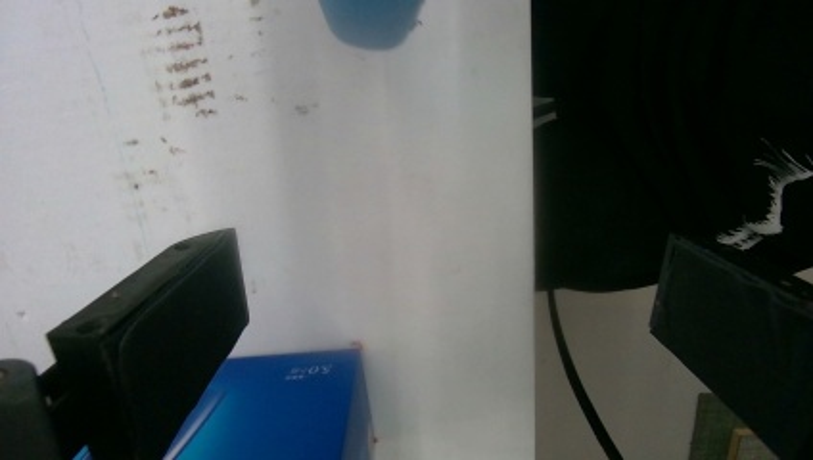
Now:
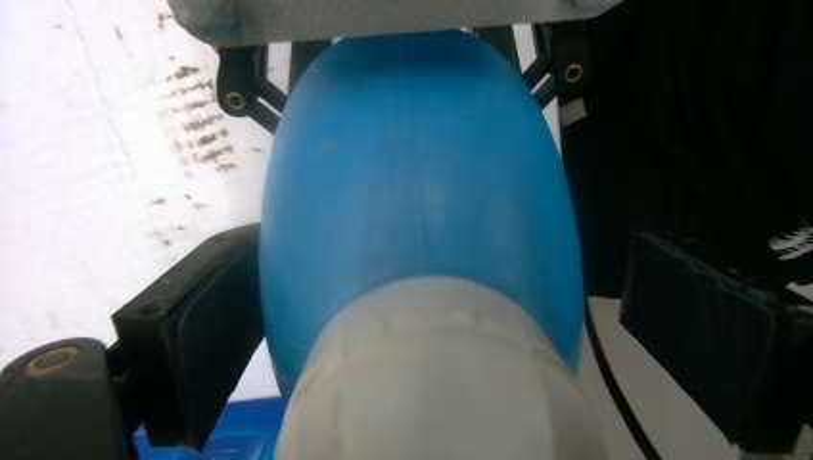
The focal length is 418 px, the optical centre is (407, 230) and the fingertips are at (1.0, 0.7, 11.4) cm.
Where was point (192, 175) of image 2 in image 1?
[170, 118]
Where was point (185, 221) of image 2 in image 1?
[158, 165]
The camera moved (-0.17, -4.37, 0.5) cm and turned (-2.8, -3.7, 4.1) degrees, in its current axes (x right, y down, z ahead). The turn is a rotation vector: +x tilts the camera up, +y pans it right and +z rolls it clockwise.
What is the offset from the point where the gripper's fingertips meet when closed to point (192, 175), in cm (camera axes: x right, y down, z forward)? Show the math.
Same point in image 1: (170, 118)
Lens distortion: small
With the camera's turn undone = (170, 118) rotated by (2.8, 3.7, -4.1) degrees = (194, 116)
Disparity in y = 116 - 175 = -59 px
Pixels from centre = 116 - 230 = -114 px
Depth = (focal length * move down - pixels from centre * move ahead) / disparity = (418 * (-4.37) - (-114) * 0.5) / (-59) = (-1826.66 - (-57)) / (-59) = -1769.66 / (-59) = 30.0 cm
Right of the camera = (x - centre x) * depth / focal length = (192 - 407) * 30.0 / 418 = -15.4 cm
Down from the camera = (y - centre y) * depth / focal length = (175 - 230) * 30.0 / 418 = -3.9 cm
Offset = (right, down, depth) - fingertips = (-15.4, -3.9, 30.0) - (1.0, 0.7, 11.4) = (-16.4, -4.6, 18.6) cm
If I closed now, would that point be between the fingertips? no
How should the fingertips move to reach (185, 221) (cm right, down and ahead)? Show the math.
Same point in image 1: (158, 165)
Lens distortion: small
With the camera's turn undone = (158, 165) rotated by (2.8, 3.7, -4.1) degrees = (187, 163)
Disparity in y = 163 - 221 = -58 px
Pixels from centre = 163 - 230 = -67 px
Depth = (focal length * move down - pixels from centre * move ahead) / disparity = (418 * (-4.37) - (-67) * 0.5) / (-58) = (-1826.66 - (-33.5)) / (-58) = -1793.16 / (-58) = 30.9 cm
Right of the camera = (x - centre x) * depth / focal length = (185 - 407) * 30.9 / 418 = -16.4 cm
Down from the camera = (y - centre y) * depth / focal length = (221 - 230) * 30.9 / 418 = -0.7 cm
Offset = (right, down, depth) - fingertips = (-16.4, -0.7, 30.9) - (1.0, 0.7, 11.4) = (-17.4, -1.4, 19.5) cm
If I closed now, would that point be between the fingertips? no
